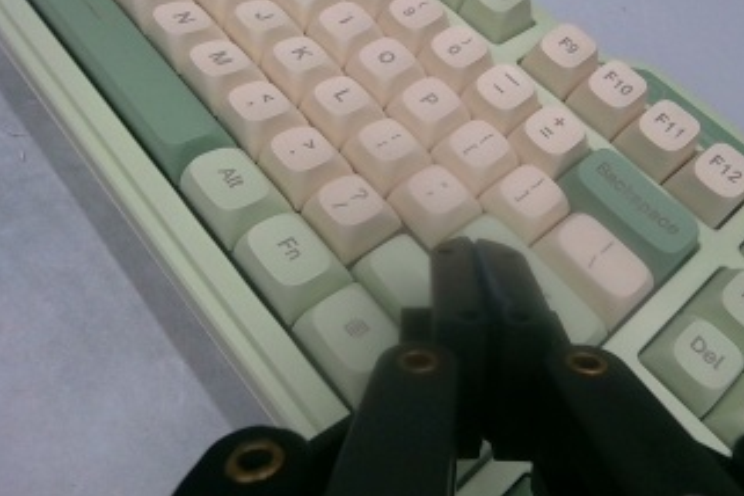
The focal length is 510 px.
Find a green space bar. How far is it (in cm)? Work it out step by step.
Location: (170, 121)
Edges: (101, 90), (151, 49)
Span in pixels = √((151 - 101)² + (90 - 49)²) = 65 px
Actual span ≈ 1.7 cm
Distance = focal length · actual span / span in pixels = 510 · 1.7 / 65 = 13.3 cm
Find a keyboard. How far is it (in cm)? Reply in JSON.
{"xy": [314, 130], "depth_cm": 12.7}
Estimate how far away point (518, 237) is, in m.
0.122
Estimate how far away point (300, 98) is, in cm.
13.5
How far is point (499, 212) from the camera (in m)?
0.126
